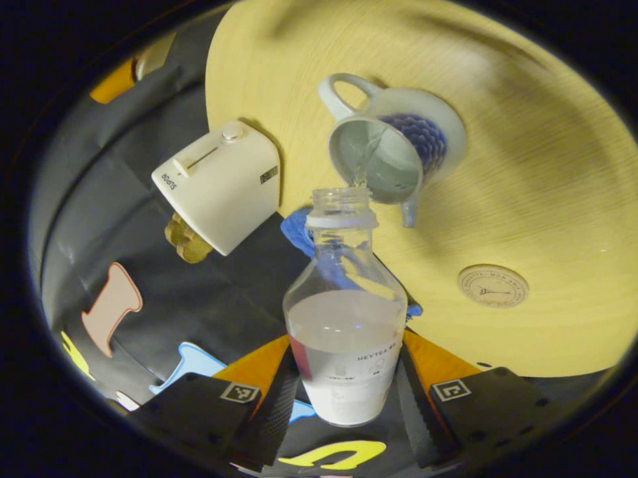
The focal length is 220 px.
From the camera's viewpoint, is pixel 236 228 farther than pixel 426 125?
Yes

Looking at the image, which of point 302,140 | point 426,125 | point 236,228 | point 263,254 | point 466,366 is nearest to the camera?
point 466,366

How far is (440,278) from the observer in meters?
0.253

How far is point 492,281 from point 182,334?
0.560 meters

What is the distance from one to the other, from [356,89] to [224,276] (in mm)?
421

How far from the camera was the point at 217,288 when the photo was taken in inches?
15.57

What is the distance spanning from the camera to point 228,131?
0.836 ft

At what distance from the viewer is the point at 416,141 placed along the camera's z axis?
8.8cm

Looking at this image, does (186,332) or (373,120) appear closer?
(373,120)

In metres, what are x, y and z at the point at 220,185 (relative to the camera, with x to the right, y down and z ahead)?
(-0.131, -0.079, 0.249)

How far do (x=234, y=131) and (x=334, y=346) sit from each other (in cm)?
32.0

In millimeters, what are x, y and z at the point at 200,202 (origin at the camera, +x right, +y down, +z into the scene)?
(-154, -53, 239)

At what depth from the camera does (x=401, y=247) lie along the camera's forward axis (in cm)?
26.9

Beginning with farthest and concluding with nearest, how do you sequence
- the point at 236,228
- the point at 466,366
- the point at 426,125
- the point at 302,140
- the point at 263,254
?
the point at 263,254, the point at 236,228, the point at 302,140, the point at 426,125, the point at 466,366

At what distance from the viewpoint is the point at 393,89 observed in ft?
0.338

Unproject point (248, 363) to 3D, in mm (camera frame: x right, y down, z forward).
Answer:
(-40, 75, 92)

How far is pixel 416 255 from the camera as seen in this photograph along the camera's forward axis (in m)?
0.258

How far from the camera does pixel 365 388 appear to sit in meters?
0.088

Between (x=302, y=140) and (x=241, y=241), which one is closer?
(x=302, y=140)

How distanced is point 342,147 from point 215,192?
190mm

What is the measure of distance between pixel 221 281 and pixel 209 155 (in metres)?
0.281

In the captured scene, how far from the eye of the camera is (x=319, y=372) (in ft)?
0.297

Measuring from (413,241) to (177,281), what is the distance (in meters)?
0.453
